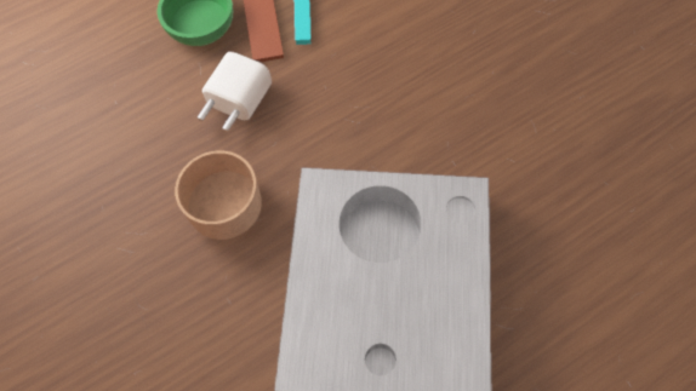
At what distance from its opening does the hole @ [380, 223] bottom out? About 23 mm.
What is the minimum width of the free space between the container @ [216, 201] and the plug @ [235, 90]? About 23 mm.
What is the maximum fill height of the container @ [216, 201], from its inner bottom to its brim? About 25 mm.
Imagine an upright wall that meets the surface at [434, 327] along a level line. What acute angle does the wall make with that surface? About 90 deg.
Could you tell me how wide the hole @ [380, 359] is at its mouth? About 17 mm.
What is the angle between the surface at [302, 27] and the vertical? About 89 deg.
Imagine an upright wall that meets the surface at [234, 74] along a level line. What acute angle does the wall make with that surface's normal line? About 0 deg.
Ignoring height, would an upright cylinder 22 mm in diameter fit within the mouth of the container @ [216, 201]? Yes.
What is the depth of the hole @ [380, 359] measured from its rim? About 12 mm.
